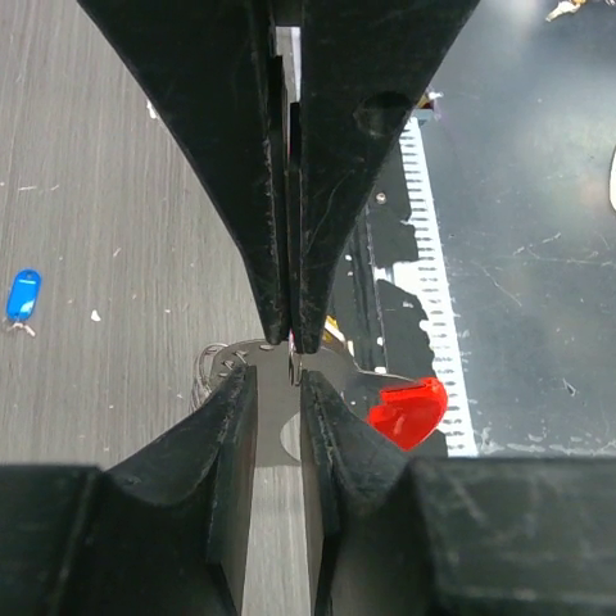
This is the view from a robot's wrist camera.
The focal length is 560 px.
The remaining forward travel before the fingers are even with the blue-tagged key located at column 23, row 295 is 9.5 inches.
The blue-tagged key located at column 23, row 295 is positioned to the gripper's left.
